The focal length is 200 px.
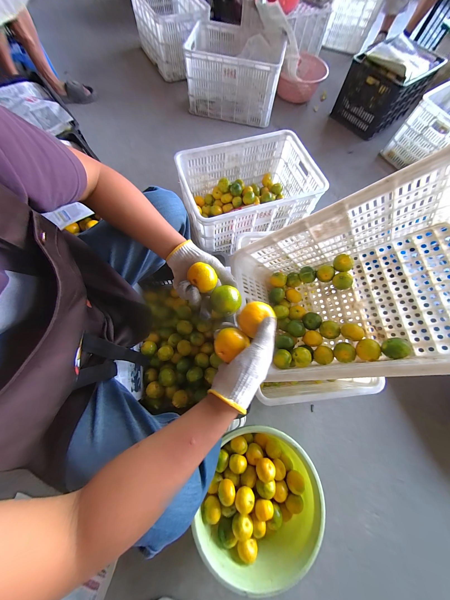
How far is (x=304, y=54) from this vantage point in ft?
4.325

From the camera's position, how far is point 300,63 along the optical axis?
1324mm

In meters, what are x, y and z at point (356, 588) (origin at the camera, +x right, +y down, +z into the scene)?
(0.411, 0.901, 0.619)

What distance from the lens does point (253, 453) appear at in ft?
2.115

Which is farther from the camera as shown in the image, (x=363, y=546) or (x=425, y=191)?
(x=363, y=546)

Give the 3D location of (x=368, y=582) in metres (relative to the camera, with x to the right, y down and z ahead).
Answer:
(0.445, 0.877, 0.616)

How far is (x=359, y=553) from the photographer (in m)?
0.640

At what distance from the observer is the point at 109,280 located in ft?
1.421

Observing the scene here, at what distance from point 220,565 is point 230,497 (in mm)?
168

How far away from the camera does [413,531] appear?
0.668m

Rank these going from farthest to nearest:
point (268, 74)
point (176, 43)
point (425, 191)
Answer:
point (176, 43)
point (268, 74)
point (425, 191)

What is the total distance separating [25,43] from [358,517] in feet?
8.748

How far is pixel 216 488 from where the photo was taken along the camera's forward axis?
1.987 ft

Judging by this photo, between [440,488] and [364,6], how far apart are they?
2.997 m

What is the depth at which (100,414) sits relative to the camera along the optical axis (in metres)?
0.340

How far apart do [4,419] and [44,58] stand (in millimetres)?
1900

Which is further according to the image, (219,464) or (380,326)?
(219,464)

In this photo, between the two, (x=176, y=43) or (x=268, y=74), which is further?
(x=176, y=43)

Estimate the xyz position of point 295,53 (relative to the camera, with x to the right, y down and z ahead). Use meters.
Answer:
(0.419, -1.470, 1.182)

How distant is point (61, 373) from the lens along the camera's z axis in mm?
244

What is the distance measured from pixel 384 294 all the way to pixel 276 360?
0.363m

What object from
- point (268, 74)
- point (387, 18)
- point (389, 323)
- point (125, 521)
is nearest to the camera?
point (125, 521)

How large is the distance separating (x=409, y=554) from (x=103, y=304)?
121.2 cm
